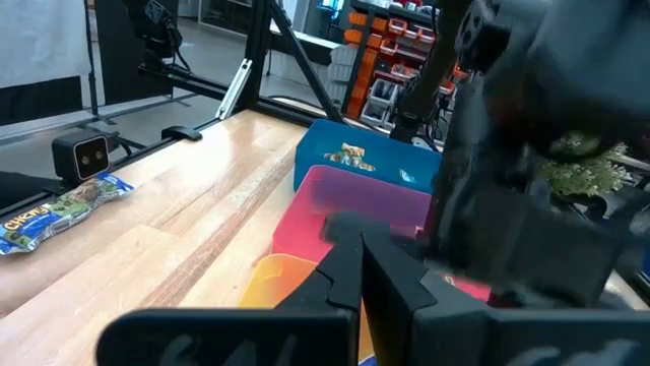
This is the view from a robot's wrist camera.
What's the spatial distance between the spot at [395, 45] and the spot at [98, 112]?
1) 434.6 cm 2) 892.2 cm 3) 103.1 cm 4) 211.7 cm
4) 211.7 cm
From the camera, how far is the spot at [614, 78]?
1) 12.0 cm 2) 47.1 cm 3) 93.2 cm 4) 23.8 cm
1) 12.0 cm
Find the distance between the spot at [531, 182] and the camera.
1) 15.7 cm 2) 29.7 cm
1) 15.7 cm
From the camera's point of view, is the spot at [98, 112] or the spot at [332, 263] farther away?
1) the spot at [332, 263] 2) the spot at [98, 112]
2) the spot at [98, 112]
